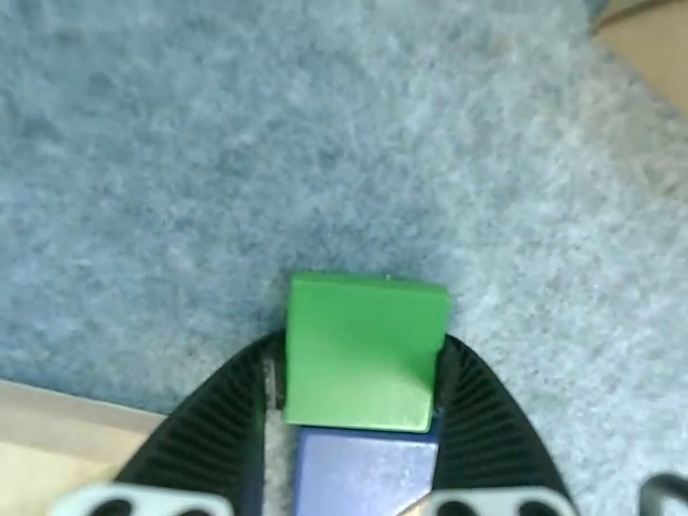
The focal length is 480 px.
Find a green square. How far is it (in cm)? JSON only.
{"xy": [363, 335], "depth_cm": 10.7}
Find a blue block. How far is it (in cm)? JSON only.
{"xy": [352, 472], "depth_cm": 11.9}
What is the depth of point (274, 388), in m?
0.109
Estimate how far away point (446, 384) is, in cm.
10.4
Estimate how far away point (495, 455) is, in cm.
8.5
